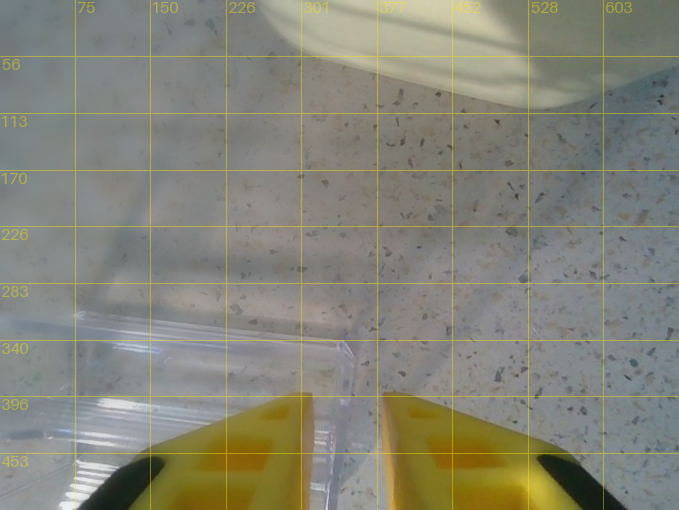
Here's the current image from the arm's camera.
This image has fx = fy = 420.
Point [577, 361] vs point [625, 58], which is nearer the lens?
point [625, 58]

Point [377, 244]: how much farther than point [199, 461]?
approximately 8.0 cm

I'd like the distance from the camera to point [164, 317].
approximately 15.2 cm

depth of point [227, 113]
approximately 14.0 cm

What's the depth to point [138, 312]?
approximately 15.2 cm

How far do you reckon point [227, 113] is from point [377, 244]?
approximately 6.8 cm

